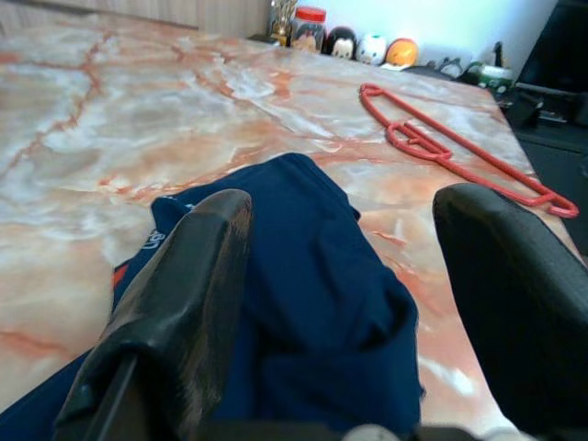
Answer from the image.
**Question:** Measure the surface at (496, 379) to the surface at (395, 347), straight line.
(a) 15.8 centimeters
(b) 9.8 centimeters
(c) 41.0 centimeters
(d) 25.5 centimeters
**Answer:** b

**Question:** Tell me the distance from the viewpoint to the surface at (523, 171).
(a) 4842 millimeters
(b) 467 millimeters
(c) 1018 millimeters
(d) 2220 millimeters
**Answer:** b

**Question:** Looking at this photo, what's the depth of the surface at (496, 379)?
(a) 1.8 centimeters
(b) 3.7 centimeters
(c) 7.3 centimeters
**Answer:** c

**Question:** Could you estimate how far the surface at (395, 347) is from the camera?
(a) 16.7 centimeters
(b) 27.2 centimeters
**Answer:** a

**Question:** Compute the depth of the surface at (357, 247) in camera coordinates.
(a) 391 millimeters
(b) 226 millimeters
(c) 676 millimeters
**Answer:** b

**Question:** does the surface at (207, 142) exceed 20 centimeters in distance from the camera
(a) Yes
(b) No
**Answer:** a

